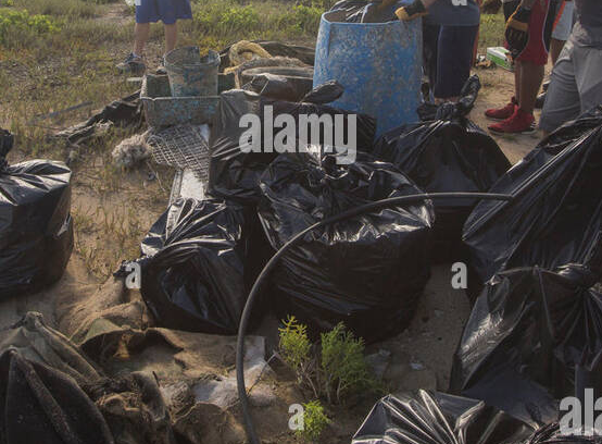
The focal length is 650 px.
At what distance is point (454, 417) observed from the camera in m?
1.73

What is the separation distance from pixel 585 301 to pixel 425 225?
2.12 feet

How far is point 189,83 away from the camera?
4379 mm

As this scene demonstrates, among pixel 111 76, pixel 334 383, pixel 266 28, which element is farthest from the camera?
pixel 266 28

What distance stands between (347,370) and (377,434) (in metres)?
0.63

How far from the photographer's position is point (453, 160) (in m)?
3.04

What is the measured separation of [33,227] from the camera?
9.59 feet

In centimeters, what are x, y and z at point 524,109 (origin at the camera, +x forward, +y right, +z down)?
(469, 162, -82)

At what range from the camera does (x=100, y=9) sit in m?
9.76

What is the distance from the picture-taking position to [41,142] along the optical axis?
4.73m

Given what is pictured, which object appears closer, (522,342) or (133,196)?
(522,342)

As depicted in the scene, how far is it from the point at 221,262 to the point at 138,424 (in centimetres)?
75

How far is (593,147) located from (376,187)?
2.72 feet

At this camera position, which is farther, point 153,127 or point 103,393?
point 153,127

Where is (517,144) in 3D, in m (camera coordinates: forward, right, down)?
(4.55, 1.52, -0.55)

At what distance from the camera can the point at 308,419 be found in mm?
2223

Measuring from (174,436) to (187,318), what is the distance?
69 centimetres

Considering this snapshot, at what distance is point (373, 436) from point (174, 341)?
3.98 feet

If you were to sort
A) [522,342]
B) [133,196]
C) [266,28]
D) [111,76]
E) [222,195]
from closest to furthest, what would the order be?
[522,342], [222,195], [133,196], [111,76], [266,28]

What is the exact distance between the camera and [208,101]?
435 cm

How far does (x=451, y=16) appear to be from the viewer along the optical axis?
3.92m

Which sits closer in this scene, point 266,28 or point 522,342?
point 522,342

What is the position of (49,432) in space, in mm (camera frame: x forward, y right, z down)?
(1963, -743, 616)
